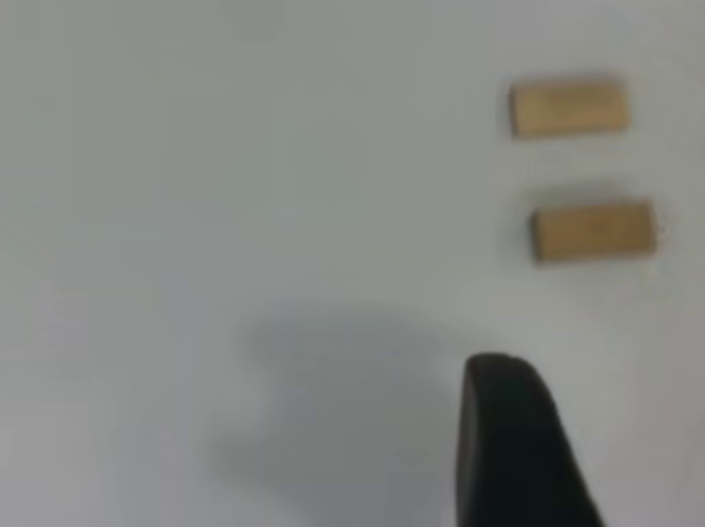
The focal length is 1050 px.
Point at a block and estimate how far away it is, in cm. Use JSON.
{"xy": [616, 229], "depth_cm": 55.8}
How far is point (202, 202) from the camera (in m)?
0.62
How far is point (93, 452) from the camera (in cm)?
60.6
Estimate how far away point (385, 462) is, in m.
0.58
